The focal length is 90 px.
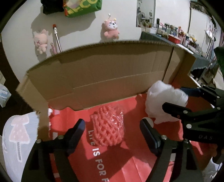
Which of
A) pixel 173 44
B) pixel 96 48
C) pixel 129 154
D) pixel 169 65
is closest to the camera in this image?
pixel 96 48

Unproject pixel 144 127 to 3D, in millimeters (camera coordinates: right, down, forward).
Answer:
(39, 37, 93)

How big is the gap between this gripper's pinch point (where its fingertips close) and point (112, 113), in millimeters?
10

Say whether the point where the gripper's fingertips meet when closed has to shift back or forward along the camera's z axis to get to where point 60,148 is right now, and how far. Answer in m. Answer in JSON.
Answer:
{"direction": "back", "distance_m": 0.072}

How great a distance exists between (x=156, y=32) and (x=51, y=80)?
3.940ft

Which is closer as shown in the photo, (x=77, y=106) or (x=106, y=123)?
(x=106, y=123)

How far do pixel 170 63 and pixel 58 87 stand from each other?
0.792ft

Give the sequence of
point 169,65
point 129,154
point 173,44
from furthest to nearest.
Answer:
point 173,44
point 169,65
point 129,154

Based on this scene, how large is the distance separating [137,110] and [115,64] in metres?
0.113

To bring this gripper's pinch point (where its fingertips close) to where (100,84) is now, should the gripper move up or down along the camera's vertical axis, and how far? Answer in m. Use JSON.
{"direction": "up", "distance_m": 0.059}

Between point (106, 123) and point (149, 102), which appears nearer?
point (106, 123)

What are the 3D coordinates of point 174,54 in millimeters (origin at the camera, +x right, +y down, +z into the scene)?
(140, -96, 138)

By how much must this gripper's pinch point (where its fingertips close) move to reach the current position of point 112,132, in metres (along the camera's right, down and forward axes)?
(0.000, 0.018, -0.010)

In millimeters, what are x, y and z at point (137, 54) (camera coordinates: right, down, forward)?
(43, -72, 129)

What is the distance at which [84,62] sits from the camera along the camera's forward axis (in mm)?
118

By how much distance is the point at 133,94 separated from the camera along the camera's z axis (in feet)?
0.697

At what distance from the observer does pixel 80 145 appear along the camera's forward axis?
0.143 metres

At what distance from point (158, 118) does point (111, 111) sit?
0.098m

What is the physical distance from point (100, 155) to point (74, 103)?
0.120 meters

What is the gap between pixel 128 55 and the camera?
129 mm

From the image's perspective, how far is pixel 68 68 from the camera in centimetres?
11.5

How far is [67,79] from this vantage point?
128 millimetres

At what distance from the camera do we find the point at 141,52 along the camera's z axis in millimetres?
127

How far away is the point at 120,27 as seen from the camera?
0.731 metres

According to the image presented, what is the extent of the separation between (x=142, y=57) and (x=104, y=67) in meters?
0.071

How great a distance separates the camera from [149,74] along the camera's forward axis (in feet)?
0.564

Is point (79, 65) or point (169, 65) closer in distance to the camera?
point (79, 65)
